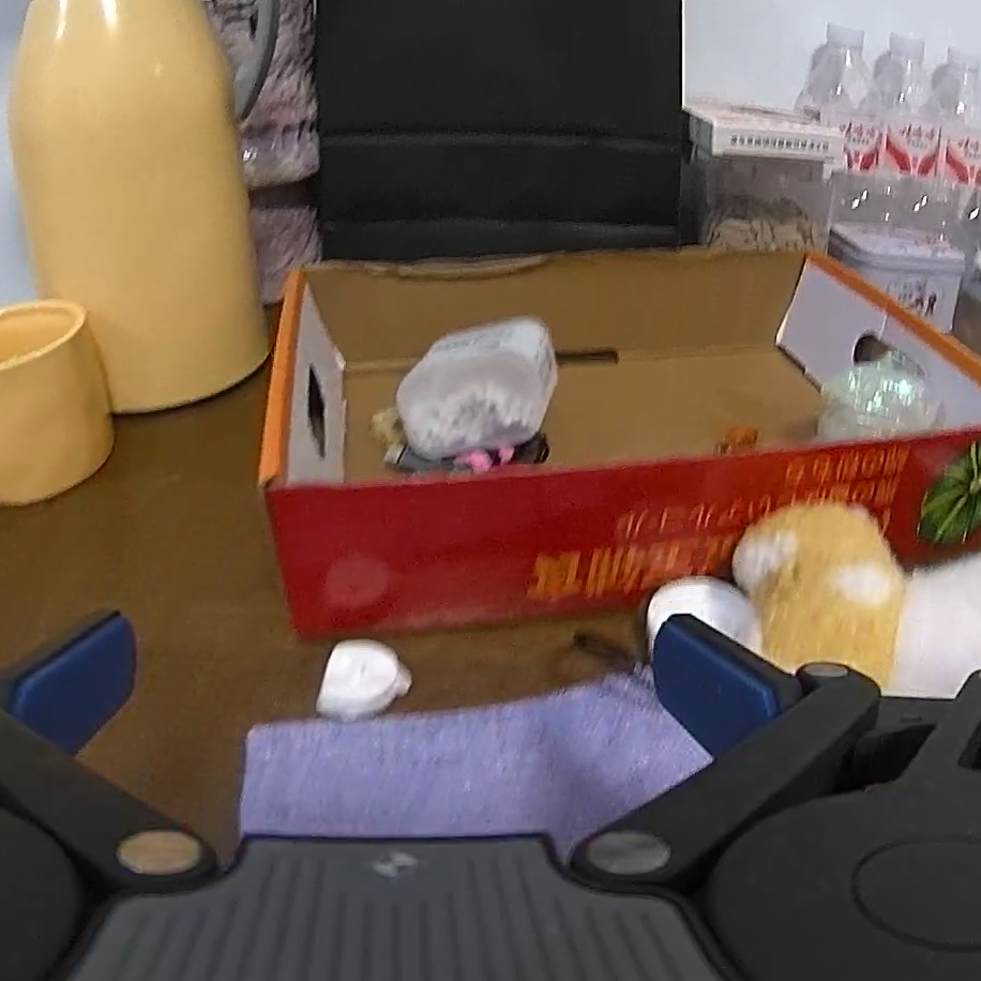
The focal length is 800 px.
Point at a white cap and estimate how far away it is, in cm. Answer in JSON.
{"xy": [362, 676], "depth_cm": 26.0}
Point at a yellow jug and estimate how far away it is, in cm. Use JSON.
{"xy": [124, 110], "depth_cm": 38.0}
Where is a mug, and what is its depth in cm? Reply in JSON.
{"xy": [17, 395], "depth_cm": 35.3}
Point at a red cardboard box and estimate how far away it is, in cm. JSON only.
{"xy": [683, 347], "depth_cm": 48.5}
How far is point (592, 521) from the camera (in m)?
0.264
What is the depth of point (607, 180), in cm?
52.3
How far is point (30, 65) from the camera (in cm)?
37.0
